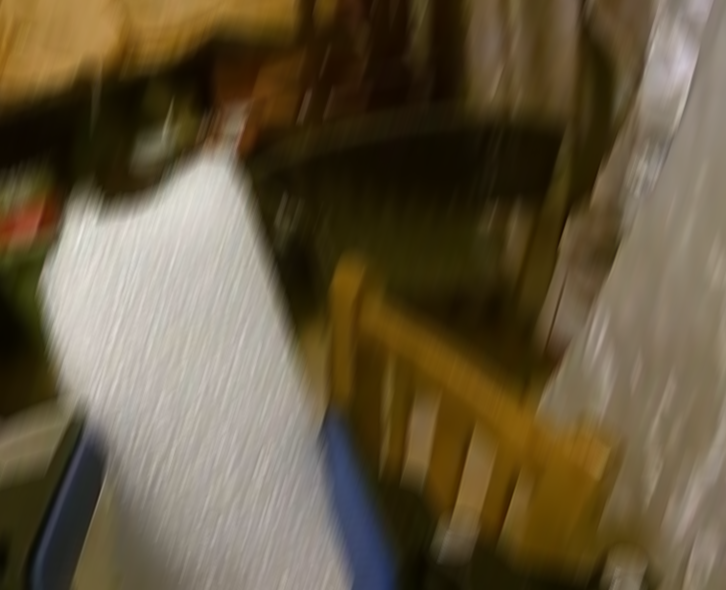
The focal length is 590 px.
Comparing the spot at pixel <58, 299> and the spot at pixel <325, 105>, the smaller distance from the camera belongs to the spot at pixel <58, 299>.
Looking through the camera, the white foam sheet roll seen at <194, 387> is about 116 mm away.
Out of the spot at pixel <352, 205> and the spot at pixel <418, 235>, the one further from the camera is the spot at pixel <418, 235>.
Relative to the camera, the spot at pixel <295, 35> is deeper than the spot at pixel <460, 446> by 757 mm.
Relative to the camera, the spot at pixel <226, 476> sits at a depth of 110 mm.
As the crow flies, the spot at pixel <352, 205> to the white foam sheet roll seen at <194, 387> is 632 mm.
